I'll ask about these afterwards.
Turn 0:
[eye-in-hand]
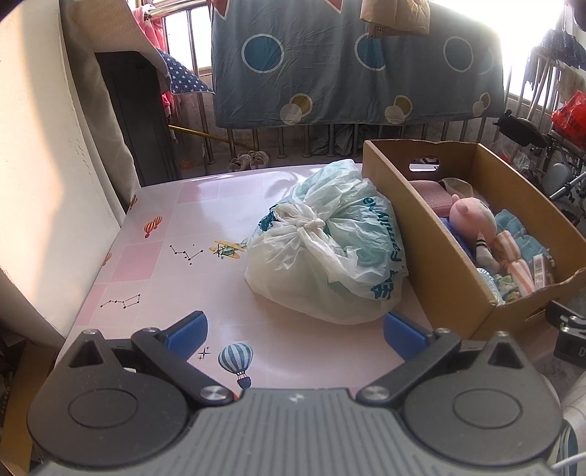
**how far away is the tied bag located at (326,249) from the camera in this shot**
12.6 in

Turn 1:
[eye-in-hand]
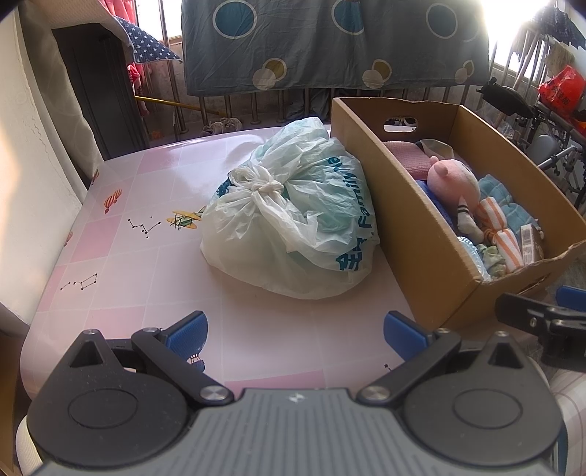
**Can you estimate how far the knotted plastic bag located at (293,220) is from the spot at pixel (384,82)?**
57.4 in

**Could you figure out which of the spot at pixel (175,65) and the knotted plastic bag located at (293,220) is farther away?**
the spot at pixel (175,65)

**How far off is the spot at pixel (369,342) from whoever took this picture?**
10.5 in

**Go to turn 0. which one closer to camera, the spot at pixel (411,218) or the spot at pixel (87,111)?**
the spot at pixel (411,218)

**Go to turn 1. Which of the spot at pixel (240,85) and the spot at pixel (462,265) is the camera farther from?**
the spot at pixel (240,85)

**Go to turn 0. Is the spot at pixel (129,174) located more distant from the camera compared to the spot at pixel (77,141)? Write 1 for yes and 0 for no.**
1

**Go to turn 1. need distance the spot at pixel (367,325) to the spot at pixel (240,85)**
56.8 in

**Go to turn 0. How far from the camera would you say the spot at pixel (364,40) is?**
43.2 in

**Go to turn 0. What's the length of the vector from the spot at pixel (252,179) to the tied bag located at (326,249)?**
14.5 in

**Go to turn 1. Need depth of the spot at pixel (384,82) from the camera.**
50.8 in

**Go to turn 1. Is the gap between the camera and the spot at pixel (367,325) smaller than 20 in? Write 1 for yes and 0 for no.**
1

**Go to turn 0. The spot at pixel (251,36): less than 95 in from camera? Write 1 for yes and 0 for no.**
1

